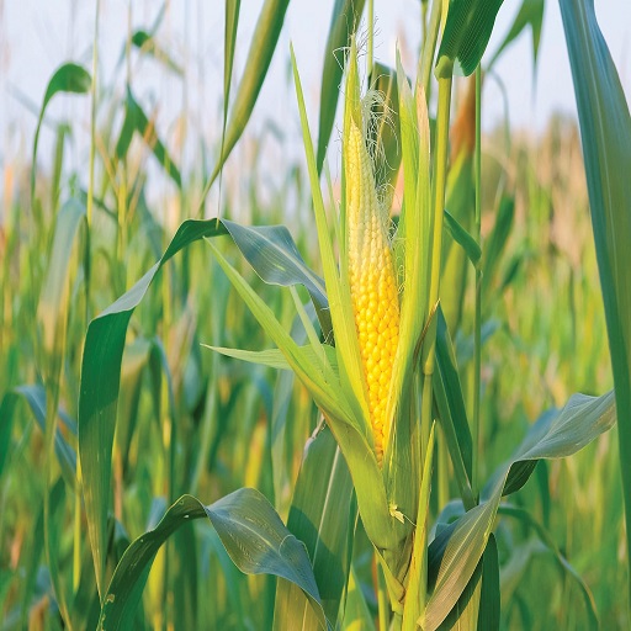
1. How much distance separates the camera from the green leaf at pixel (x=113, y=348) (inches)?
33.0
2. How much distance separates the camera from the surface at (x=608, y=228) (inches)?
22.4
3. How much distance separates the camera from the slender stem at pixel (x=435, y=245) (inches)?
27.8
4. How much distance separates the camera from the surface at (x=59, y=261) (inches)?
39.0
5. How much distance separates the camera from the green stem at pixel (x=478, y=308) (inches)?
30.8
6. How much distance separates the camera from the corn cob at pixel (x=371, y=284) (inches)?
27.8
